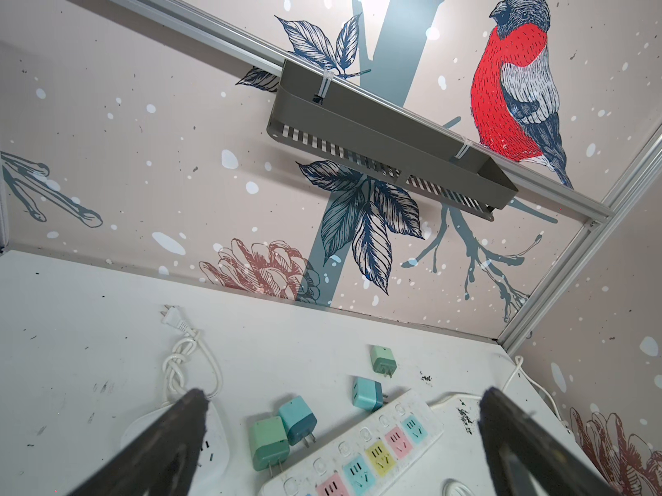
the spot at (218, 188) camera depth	54 centimetres
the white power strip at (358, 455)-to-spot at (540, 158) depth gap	22 centimetres
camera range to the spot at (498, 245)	69 centimetres
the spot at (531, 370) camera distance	76 centimetres
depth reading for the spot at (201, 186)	53 centimetres
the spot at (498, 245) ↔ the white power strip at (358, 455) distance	57 centimetres
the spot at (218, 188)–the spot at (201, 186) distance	3 centimetres
